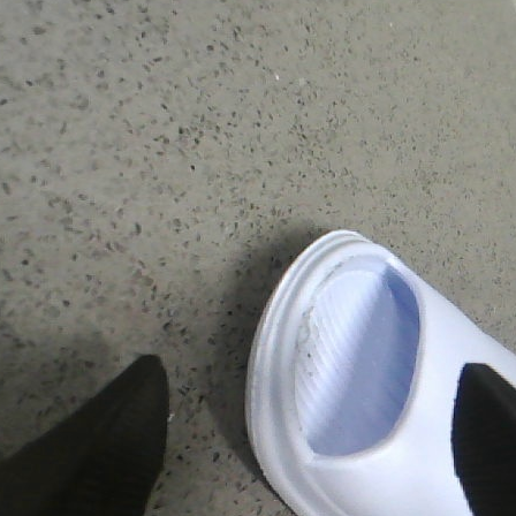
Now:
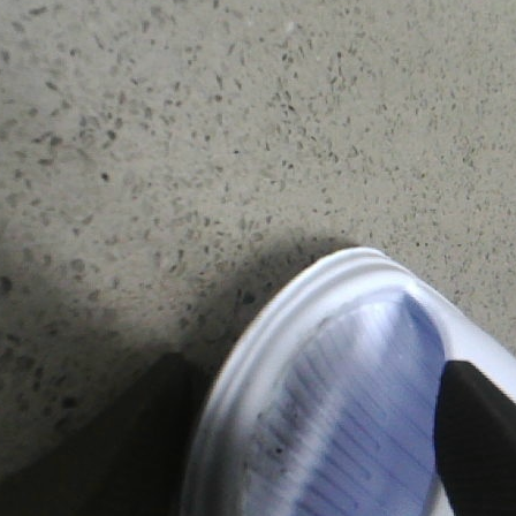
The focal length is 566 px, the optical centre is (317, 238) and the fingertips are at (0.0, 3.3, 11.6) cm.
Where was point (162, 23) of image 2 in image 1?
[226, 73]
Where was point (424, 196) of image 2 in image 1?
[395, 211]
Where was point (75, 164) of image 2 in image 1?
[176, 157]
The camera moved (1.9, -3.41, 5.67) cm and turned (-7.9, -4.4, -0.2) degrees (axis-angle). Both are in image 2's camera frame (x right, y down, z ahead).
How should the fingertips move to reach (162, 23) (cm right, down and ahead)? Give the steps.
In image 1: (226, 73)
Lens distortion: small
Without the rotation = (226, 73) rotated by (7.9, 4.4, 0.2) degrees = (267, -14)
Parallax in x = 267 - 162 = 105 px
Pixels from centre = 267 - 317 = -50 px
Depth = (focal length · move right - pixels from centre · move ahead) / parallax = (566 · 1.9 - (-50) · 5.67) / 105 = (1075.4 - (-283.5)) / 105 = 1358.9 / 105 = 12.9 cm
Right of the camera = (x - centre x) · depth / focal length = (162 - 317) · 12.9 / 566 = -3.5 cm
Down from the camera = (y - centre y) · depth / focal length = (23 - 238) · 12.9 / 566 = -4.9 cm
Offset = (right, down, depth) - fingertips = (-3.5, -4.9, 12.9) - (0.0, 3.3, 11.6) = (-3.5, -8.2, 1.3) cm
If I closed now, would that point be between the fingertips? no
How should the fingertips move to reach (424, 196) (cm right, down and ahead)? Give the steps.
In image 1: (395, 211)
Lens distortion: small
Without the rotation = (395, 211) rotated by (7.9, 4.4, 0.2) degrees = (442, 131)
Parallax in y = 131 - 196 = -65 px
Pixels from centre = 131 - 238 = -107 px
Depth = (focal length · move down - pixels from centre · move ahead) / parallax = (566 · (-3.41) - (-107) · 5.67) / (-65) = (-1930.06 - (-606.69)) / (-65) = -1323.37 / (-65) = 20.4 cm
Right of the camera = (x - centre x) · depth / focal length = (424 - 317) · 20.4 / 566 = 3.9 cm
Down from the camera = (y - centre y) · depth / focal length = (196 - 238) · 20.4 / 566 = -1.5 cm
Offset = (right, down, depth) - fingertips = (3.9, -1.5, 20.4) - (0.0, 3.3, 11.6) = (3.9, -4.8, 8.8) cm
If I closed now, would that point be between the fingertips? no
